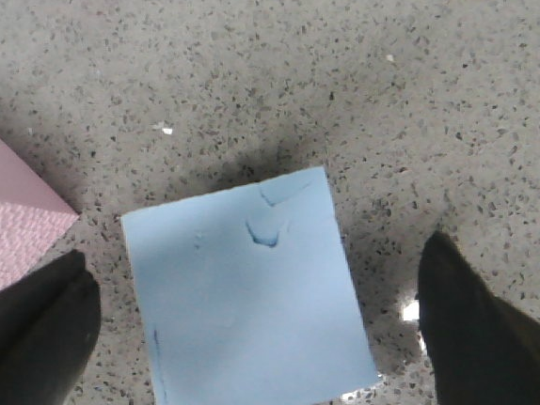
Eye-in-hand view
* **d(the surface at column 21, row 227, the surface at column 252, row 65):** 11cm.
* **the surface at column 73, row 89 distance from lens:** 20cm.
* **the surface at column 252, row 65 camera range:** 20cm.
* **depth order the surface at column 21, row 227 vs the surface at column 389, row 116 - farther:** The surface at column 389, row 116.
